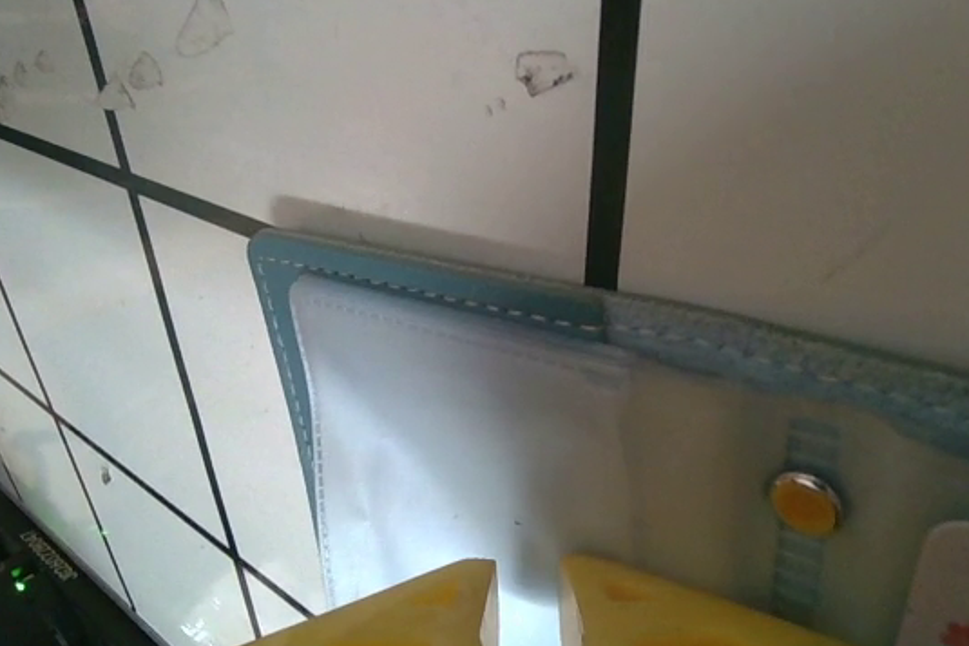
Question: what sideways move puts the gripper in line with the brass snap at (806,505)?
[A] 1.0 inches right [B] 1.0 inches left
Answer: A

